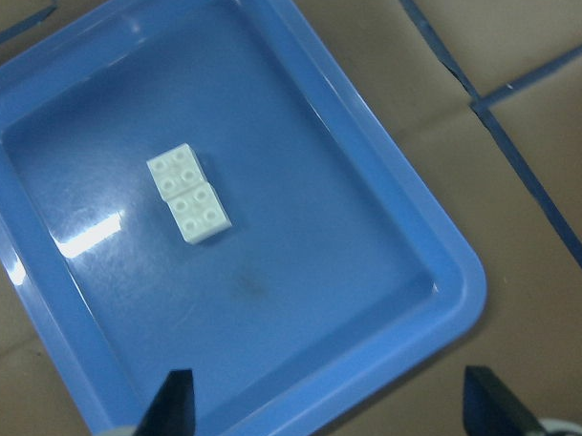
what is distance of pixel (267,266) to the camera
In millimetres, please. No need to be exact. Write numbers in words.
Three hundred seventeen millimetres.

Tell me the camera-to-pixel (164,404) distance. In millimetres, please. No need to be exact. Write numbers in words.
One hundred twenty-two millimetres.

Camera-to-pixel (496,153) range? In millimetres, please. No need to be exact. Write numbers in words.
Three hundred twenty millimetres.

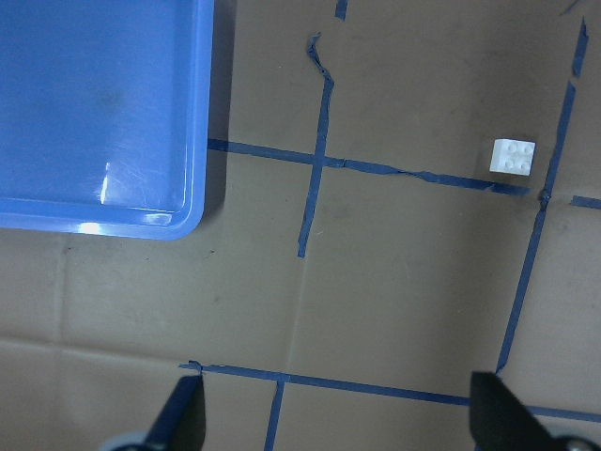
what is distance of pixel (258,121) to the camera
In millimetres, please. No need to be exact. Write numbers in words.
Four hundred thirty millimetres.

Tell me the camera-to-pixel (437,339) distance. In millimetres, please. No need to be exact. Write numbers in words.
Four hundred seventy-three millimetres.

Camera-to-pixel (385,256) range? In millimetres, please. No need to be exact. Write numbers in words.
Four hundred fifty-six millimetres.

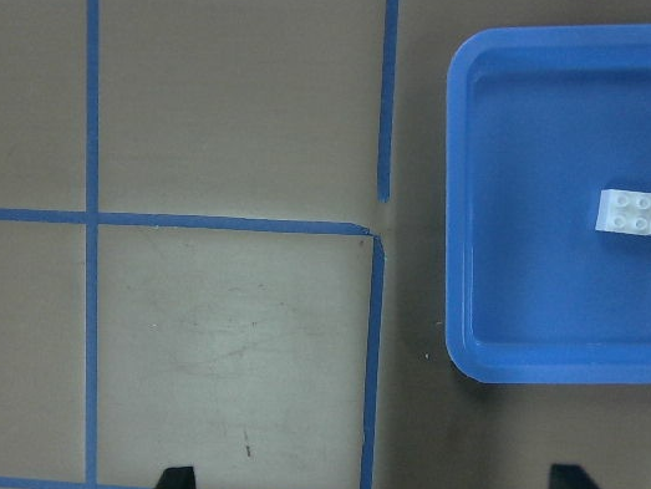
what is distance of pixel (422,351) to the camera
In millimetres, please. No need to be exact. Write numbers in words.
Four hundred seventy-eight millimetres.

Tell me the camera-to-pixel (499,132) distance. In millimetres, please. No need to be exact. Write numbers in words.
Four hundred fifty-nine millimetres.

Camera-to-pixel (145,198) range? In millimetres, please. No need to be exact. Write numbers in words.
Four hundred eighty-four millimetres.

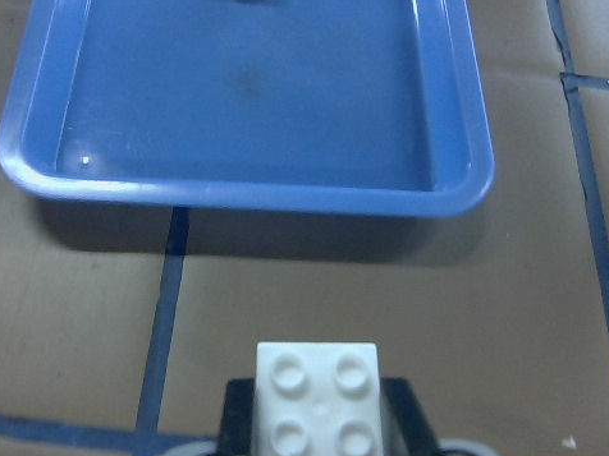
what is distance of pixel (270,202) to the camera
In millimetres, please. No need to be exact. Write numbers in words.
Three hundred one millimetres.

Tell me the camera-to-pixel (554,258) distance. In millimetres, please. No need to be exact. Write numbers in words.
Three hundred forty-one millimetres.

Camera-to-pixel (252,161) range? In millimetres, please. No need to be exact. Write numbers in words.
Three hundred forty-four millimetres.

